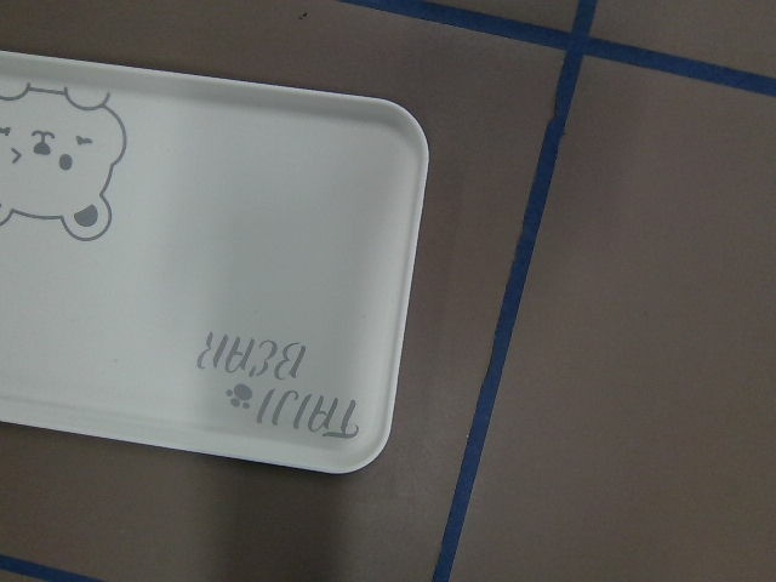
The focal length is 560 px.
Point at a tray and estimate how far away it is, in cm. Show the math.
Position in the image: (209, 235)
Endpoints: (170, 447), (217, 79)
Size in pixels = sqrt((217 - 170)**2 + (447 - 79)**2) = 371 px
Real size ~ 22.4 cm
Distance = focal length * real size / size in pixels = 560 * 22.4 / 371 = 33.8 cm
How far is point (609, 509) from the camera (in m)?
0.34
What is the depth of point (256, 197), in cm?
33.6
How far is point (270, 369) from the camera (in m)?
0.34
